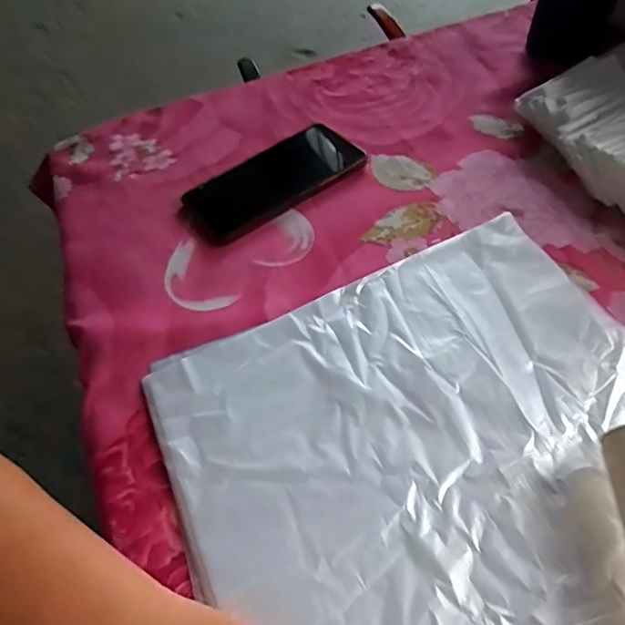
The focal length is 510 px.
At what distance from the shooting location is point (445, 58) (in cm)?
56.1

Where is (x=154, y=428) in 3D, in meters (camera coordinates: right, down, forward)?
(-0.105, 0.077, 0.340)

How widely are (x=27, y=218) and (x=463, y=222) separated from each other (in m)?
1.232

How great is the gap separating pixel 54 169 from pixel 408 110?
36.4 centimetres

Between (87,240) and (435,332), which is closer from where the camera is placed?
(435,332)

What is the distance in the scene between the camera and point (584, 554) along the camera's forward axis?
275 millimetres

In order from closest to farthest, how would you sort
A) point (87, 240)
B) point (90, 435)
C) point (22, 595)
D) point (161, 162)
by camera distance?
point (22, 595), point (90, 435), point (87, 240), point (161, 162)

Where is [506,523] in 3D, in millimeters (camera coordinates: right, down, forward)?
(108, 117, 286)

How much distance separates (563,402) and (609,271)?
0.416 ft

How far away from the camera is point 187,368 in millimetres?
361

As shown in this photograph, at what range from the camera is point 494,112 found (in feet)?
1.672

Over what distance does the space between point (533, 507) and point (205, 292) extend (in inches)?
10.65

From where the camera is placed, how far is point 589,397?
1.057 ft

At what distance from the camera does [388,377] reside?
1.134ft

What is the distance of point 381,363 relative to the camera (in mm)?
351

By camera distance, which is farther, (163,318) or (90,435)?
(163,318)

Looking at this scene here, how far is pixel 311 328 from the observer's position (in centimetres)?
37.0

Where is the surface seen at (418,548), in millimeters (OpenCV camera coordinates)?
(58, 129, 281)

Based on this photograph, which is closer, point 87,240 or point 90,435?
point 90,435

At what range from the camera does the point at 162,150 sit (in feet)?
1.696

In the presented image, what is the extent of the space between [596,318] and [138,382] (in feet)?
1.056

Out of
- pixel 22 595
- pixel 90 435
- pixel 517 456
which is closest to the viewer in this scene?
pixel 22 595

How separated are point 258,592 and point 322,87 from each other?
48.3cm
